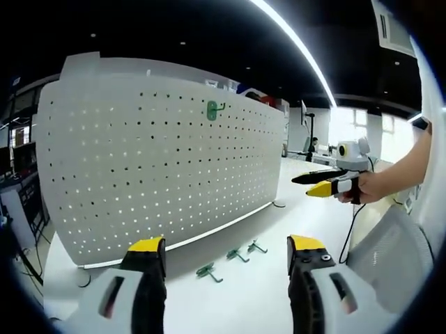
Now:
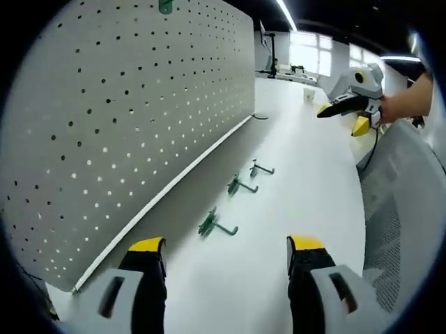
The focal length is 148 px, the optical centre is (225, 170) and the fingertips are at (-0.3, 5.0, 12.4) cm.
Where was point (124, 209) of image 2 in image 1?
[140, 235]
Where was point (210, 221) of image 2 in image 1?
[206, 269]
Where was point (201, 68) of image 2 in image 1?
[231, 155]
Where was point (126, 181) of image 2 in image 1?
[149, 219]
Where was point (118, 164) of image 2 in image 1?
[147, 207]
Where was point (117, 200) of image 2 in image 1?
[138, 228]
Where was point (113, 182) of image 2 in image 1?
[140, 216]
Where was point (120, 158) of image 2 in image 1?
[150, 203]
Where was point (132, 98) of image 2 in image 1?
[169, 169]
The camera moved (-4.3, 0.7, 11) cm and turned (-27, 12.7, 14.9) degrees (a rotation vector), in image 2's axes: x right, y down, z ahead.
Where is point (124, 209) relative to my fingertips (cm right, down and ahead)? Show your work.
In image 1: (140, 235)
Lens distortion: too large to triangulate
Depth ≈ 17.5 cm
Right of the camera ≈ -14.9 cm
Down from the camera ≈ 5.7 cm
From the fingertips = (right, down, depth) - fingertips = (-14.9, 5.7, 17.5) - (-0.3, 5.0, 12.4) = (-14.6, 0.7, 5.1) cm
Between the fingers? no
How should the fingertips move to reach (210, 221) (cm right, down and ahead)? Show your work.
In image 1: (206, 269)
Lens distortion: too large to triangulate
Depth ≈ 19.3 cm
Right of the camera ≈ -2.0 cm
Down from the camera ≈ 7.0 cm
From the fingertips = (right, down, depth) - fingertips = (-2.0, 7.0, 19.3) - (-0.3, 5.0, 12.4) = (-1.7, 2.0, 6.9) cm
Between the fingers? no
